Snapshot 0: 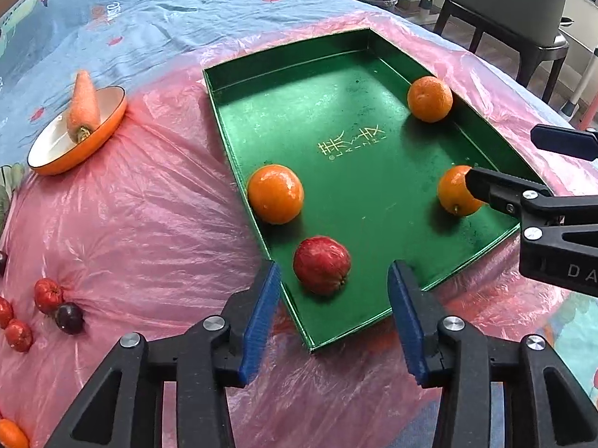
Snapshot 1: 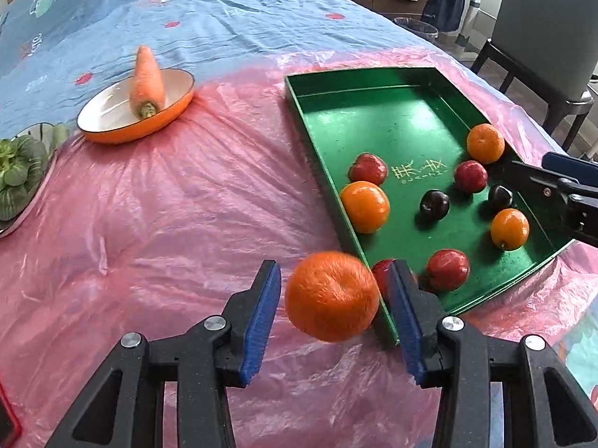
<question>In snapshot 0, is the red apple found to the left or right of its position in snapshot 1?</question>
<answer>Left.</answer>
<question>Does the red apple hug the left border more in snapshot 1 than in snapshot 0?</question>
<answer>No.</answer>
